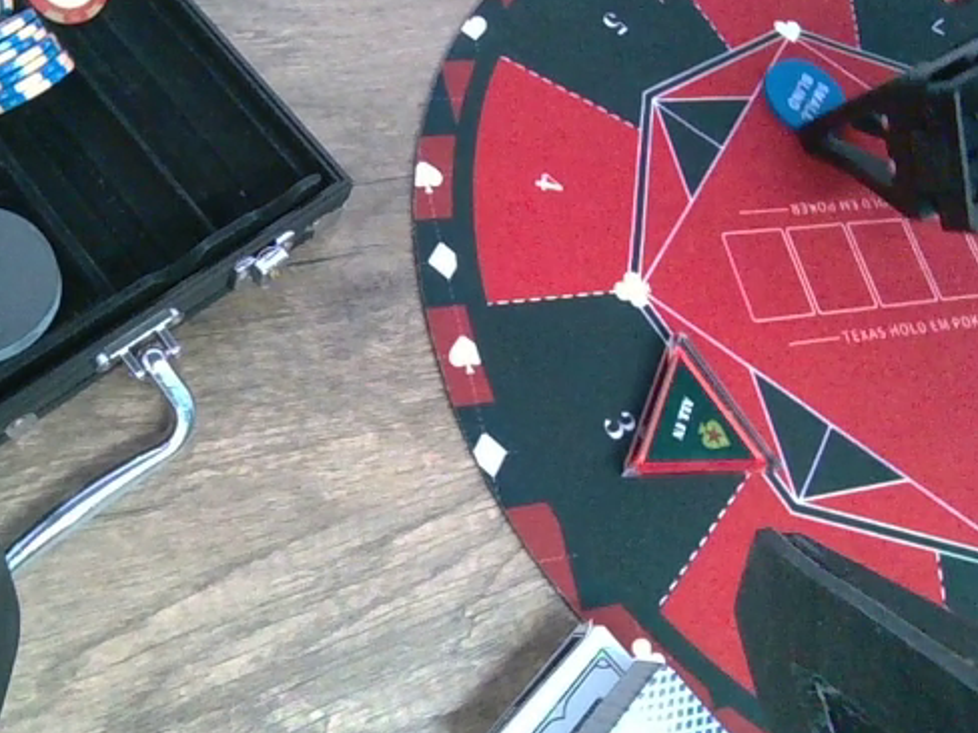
Q1. Suppose the blue marker disc located at (802, 91) gets flicked horizontally so it crosses the whole picture before leaving. Does it go left or right?
A1. Left.

Q2. Sorting the image centre and the black hinged case located at (171, 181) by x ascending, which comes first, the centre or the object?
A2. The object.

